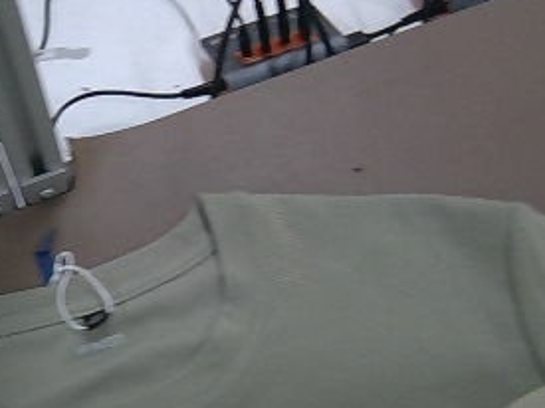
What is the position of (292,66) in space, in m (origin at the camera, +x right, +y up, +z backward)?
(0.013, 0.097, -0.666)

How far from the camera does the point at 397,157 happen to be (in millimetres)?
540

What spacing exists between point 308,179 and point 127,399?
0.164 meters

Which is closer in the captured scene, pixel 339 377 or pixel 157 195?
pixel 339 377

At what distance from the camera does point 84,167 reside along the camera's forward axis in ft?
1.719

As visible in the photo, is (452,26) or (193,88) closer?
(452,26)

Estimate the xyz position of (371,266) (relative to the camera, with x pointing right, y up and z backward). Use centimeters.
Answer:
(5.3, -3.4, -50.3)

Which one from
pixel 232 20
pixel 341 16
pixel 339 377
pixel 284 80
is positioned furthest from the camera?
pixel 341 16

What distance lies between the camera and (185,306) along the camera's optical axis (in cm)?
48.5

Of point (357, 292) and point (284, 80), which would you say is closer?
point (357, 292)

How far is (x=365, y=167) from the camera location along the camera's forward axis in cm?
53.6

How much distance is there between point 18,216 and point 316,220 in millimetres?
167

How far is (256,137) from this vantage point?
1.778 ft

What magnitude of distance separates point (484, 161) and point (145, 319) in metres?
0.213

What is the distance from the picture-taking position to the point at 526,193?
1.746ft

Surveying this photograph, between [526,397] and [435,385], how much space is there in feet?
0.160

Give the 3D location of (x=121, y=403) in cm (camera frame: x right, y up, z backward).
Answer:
(-7.6, -10.1, -45.6)

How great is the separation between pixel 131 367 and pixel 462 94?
256 millimetres

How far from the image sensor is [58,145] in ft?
1.582

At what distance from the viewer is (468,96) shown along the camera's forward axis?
0.563 metres

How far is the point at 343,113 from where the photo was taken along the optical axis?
21.77 inches

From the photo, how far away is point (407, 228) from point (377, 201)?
2.3cm

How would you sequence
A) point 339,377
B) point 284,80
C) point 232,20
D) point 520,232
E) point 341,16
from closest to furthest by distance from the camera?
point 339,377 → point 520,232 → point 284,80 → point 232,20 → point 341,16
